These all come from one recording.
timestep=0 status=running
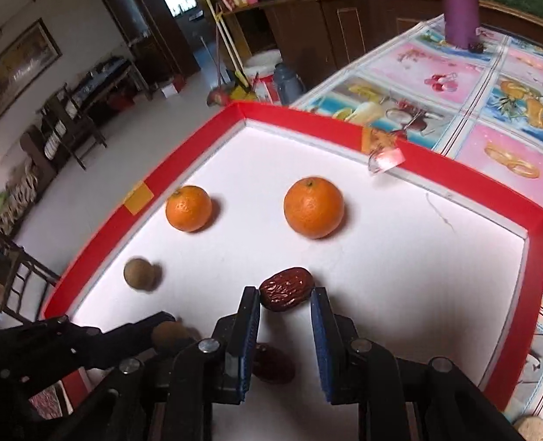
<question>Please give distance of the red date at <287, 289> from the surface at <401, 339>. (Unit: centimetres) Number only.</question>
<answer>6.1</answer>
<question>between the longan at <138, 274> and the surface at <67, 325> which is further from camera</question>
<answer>longan at <138, 274></answer>
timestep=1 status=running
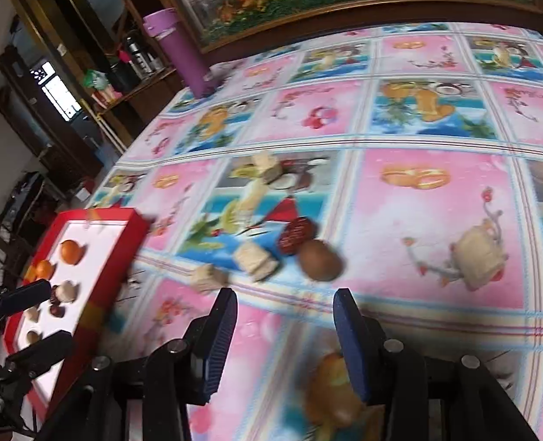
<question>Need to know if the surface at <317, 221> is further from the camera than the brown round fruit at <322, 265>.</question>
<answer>yes</answer>
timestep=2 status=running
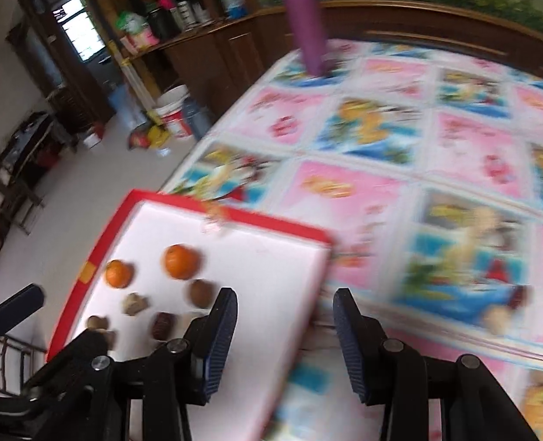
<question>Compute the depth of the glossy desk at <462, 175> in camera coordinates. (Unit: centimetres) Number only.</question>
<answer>23.7</answer>
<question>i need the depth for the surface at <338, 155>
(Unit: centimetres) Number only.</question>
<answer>30.2</answer>
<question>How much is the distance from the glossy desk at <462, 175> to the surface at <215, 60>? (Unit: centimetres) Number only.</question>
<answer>140.9</answer>
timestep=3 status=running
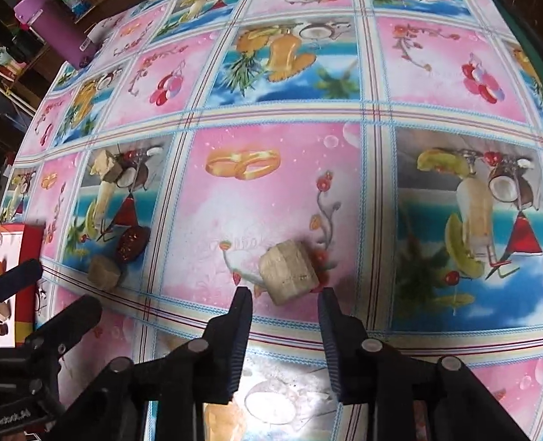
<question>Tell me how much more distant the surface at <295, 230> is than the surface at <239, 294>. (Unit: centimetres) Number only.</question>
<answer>4.3</answer>
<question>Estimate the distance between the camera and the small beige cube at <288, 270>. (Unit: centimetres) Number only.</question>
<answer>12.6</answer>
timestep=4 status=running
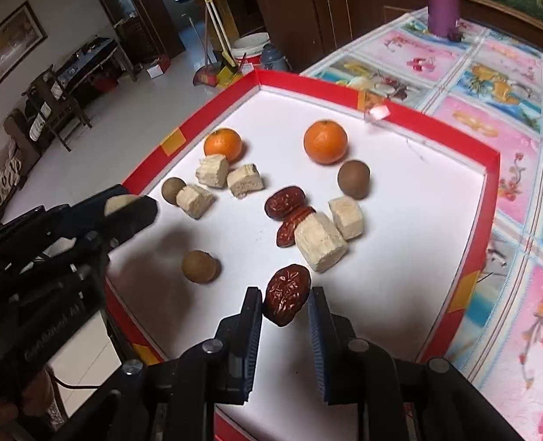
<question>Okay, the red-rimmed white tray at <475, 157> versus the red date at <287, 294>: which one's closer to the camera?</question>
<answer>red date</answer>
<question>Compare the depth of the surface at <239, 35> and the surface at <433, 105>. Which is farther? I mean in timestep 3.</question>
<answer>surface at <239, 35></answer>
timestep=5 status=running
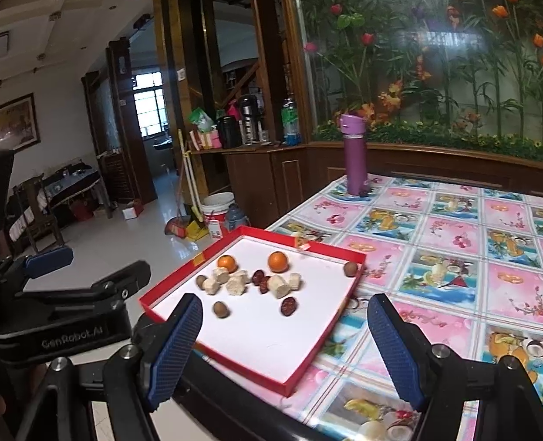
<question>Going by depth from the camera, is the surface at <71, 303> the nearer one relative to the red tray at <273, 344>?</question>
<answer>yes</answer>
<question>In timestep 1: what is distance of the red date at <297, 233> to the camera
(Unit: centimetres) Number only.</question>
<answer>17.5</answer>
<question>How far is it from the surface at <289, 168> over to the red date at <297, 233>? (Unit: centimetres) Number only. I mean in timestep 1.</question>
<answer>8.4</answer>
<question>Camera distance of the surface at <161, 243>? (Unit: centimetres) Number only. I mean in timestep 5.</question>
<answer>233.3</answer>
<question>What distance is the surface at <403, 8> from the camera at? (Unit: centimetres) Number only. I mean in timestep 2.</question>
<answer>74.0</answer>
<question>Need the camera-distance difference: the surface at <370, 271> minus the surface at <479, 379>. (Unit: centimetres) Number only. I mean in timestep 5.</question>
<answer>35.4</answer>
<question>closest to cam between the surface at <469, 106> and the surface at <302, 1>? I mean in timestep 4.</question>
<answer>surface at <469, 106></answer>
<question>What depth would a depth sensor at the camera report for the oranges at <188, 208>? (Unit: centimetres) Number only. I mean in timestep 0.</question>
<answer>16.8</answer>
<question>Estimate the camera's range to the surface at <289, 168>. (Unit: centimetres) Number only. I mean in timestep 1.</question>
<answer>23.9</answer>
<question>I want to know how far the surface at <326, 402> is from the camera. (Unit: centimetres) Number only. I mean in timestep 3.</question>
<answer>12.0</answer>
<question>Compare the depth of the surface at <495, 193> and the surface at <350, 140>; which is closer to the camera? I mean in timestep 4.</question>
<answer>surface at <495, 193></answer>
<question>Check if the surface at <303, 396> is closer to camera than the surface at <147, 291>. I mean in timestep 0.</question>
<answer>yes</answer>
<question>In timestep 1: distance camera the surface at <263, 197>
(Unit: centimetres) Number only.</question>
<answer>22.9</answer>
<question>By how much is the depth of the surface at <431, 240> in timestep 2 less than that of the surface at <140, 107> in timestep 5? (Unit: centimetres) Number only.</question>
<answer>460.1</answer>
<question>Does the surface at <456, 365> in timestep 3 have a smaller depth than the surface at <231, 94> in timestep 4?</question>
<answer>yes</answer>
